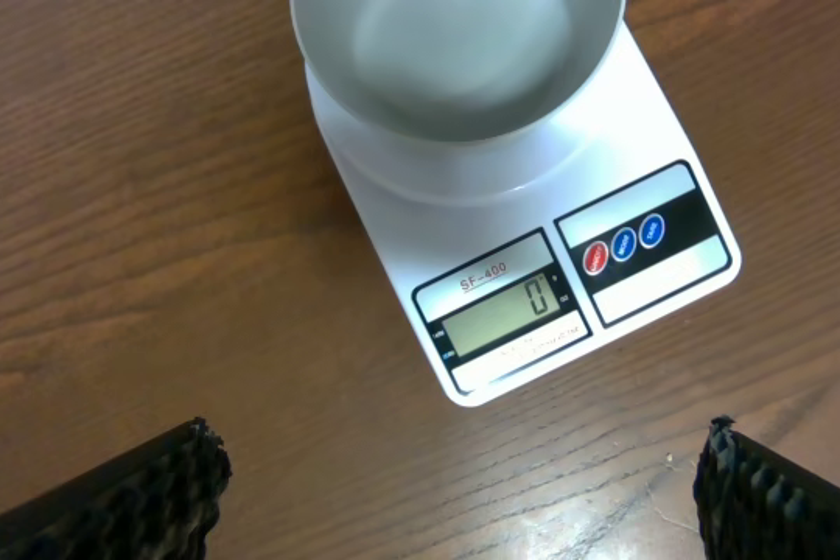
What's the camera's distance to the white scale seen at <551, 235>?
Roughly 0.232 meters
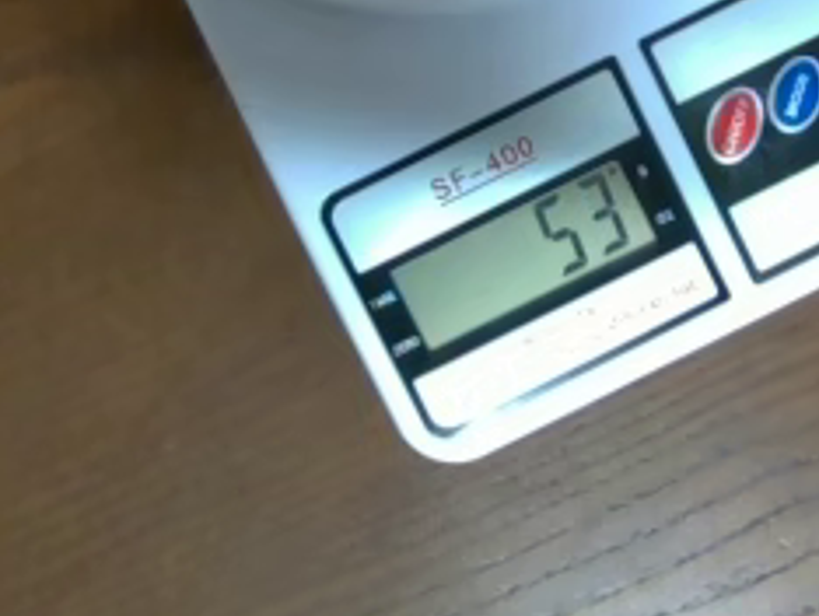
What's the camera's distance to the white scale seen at <596, 148>?
Roughly 0.231 meters
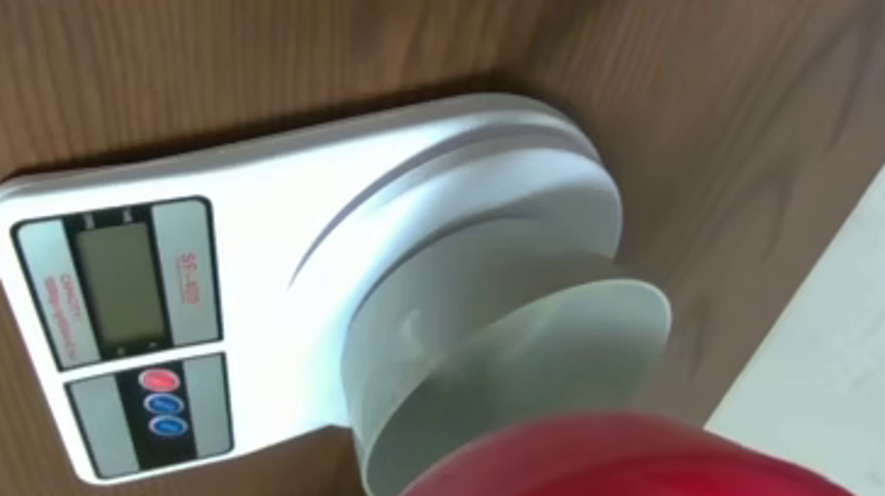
What's the camera's distance to the display seen at <113, 246>?
Roughly 0.229 meters
